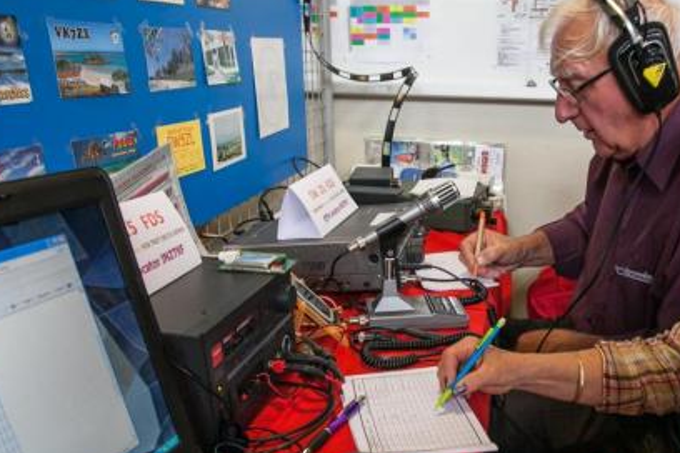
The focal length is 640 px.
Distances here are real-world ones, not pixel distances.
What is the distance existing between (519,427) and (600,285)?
35cm

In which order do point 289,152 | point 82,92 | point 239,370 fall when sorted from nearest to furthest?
point 239,370 → point 82,92 → point 289,152

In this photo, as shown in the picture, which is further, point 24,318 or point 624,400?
point 624,400

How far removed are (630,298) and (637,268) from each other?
0.21 feet

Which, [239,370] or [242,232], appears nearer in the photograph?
[239,370]

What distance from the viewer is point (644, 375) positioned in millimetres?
944

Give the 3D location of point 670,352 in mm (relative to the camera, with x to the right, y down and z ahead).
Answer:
(539, 203, 944)

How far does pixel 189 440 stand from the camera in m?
0.65

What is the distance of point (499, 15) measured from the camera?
84.1 inches

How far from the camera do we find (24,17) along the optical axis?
950 millimetres

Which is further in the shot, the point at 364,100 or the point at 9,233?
the point at 364,100

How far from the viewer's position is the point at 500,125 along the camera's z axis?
2.22 m

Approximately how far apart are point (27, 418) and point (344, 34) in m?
1.97

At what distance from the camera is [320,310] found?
116 centimetres

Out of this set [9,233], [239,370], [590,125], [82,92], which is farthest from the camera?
[590,125]

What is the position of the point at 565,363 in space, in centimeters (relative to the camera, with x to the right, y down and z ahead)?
(37, 23, 98)

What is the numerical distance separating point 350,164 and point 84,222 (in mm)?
1868

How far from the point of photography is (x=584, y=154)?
2155 millimetres

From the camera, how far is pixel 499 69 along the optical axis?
2.17 metres

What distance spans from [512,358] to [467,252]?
1.85ft

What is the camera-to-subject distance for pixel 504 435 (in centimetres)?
131

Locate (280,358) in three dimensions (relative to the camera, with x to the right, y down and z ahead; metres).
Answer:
(-0.08, 0.20, 0.97)

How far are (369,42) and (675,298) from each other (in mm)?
1523
